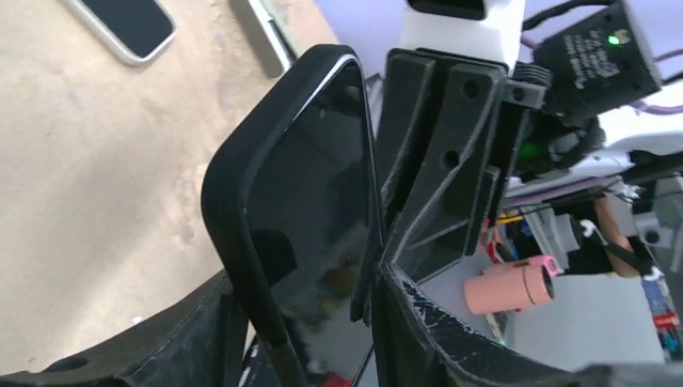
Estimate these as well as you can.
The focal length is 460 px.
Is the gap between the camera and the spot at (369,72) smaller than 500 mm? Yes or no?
No

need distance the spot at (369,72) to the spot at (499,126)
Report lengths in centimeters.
57.0 cm

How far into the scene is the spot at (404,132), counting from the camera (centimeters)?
21.8 cm

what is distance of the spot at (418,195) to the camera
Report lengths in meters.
0.207 m

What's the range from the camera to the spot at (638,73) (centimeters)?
24.8 cm

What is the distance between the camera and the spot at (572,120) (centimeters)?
28.3 cm

